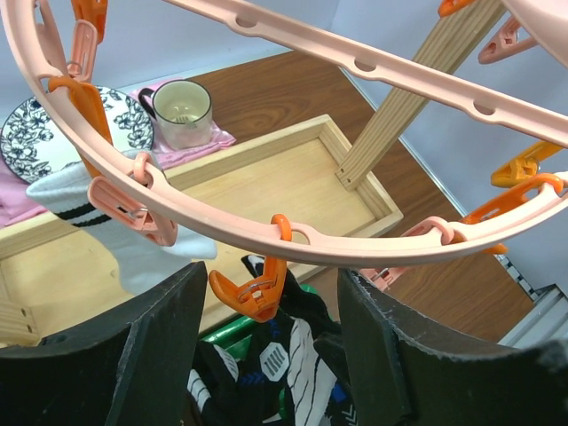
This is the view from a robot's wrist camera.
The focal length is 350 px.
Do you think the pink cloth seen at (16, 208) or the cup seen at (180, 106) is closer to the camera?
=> The pink cloth.
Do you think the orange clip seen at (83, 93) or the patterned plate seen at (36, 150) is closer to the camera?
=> The orange clip.
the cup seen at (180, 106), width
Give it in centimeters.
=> 8.6 cm or so.
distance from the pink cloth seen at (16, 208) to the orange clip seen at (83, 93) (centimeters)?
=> Best guess: 45.4 cm.
